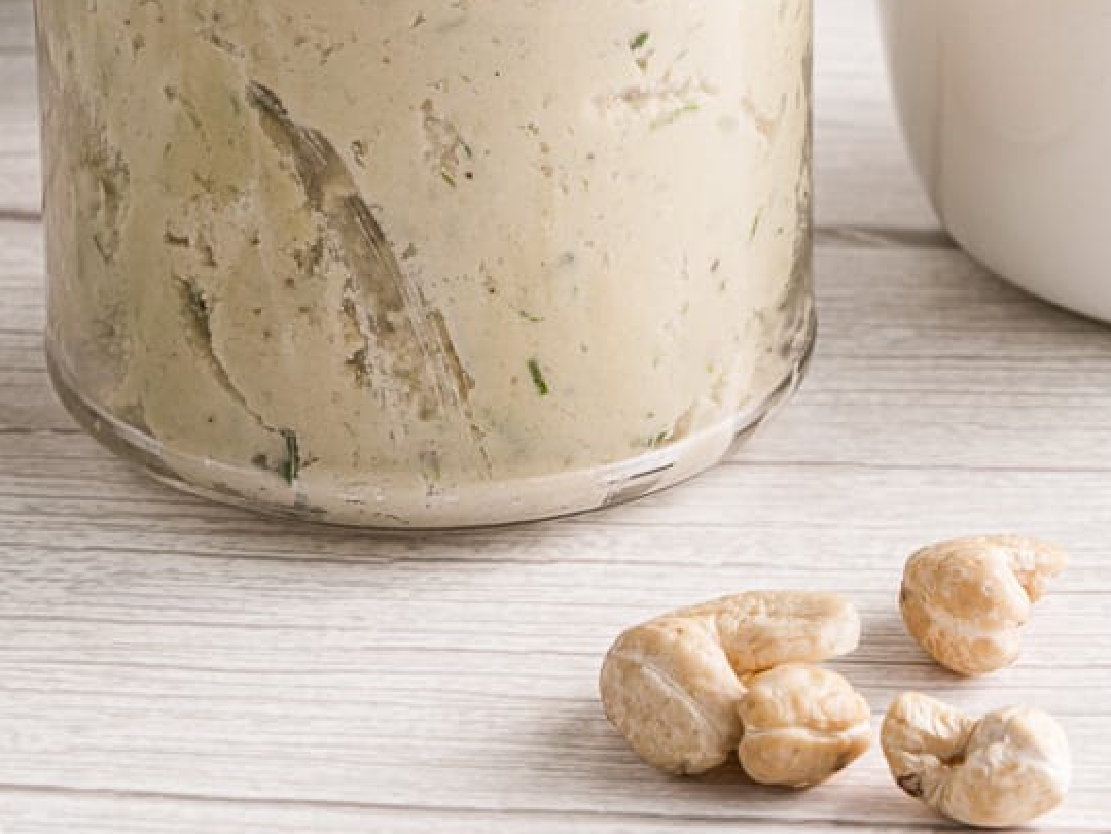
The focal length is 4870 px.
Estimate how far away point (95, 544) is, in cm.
49.7
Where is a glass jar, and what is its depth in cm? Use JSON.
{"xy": [426, 64], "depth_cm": 46.8}
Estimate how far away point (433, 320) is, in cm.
47.7
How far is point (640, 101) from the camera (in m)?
0.48
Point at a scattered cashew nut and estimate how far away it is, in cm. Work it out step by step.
Location: (712, 670)
Endpoints: (612, 723), (848, 600)
Span in pixels = √((848 − 612)² + (723 − 600)²) = 266 px
Real span ≈ 2.5 cm
Depth = focal length × real span / span in pixels = 4870 × 2.5 / 266 = 45.8 cm
